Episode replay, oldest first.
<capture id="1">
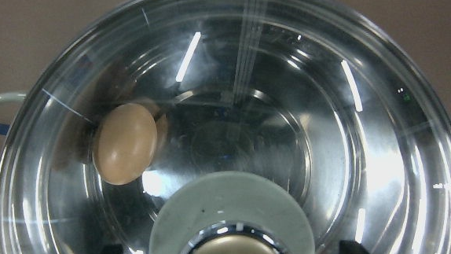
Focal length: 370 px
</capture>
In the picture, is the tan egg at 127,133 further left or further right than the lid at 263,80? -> Left.
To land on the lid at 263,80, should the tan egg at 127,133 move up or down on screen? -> Up.
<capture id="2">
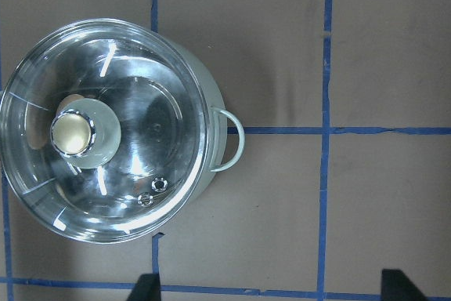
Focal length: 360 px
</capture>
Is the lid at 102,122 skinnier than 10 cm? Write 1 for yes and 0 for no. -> 0
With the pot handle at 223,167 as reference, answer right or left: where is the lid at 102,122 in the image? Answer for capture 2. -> Left.
